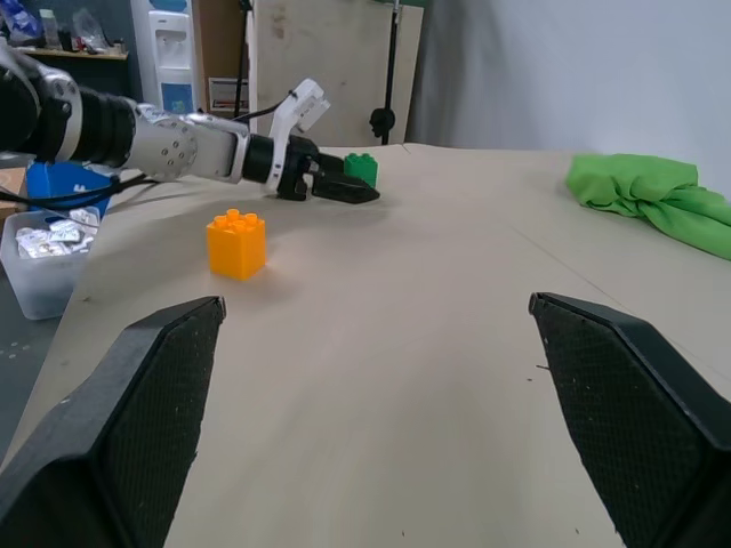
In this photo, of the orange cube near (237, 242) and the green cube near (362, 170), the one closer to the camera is the orange cube.
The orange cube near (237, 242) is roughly 4.3 centimetres across.
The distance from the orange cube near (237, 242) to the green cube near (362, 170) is 23.7 centimetres.
